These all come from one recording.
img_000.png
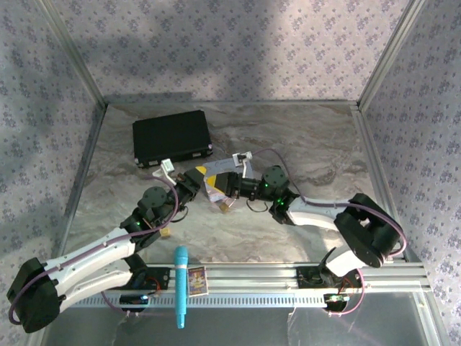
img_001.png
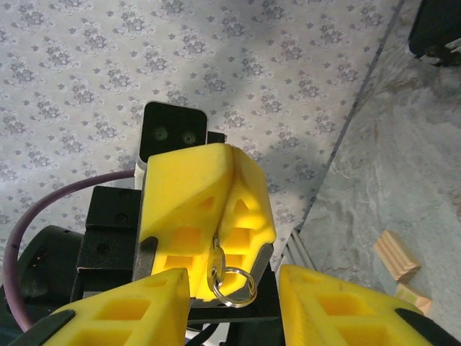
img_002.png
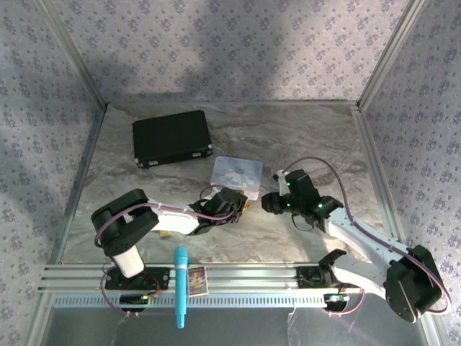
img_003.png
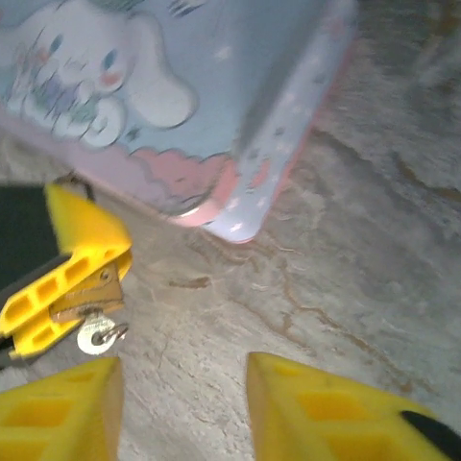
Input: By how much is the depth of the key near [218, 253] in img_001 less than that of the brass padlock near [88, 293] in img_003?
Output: 5.3 centimeters
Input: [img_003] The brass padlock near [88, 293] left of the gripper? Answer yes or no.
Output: Yes
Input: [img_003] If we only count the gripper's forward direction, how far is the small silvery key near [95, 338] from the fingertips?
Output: Approximately 6.7 centimeters
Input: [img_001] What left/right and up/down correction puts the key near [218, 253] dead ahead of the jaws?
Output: 0.5 centimeters left and 0.5 centimeters up
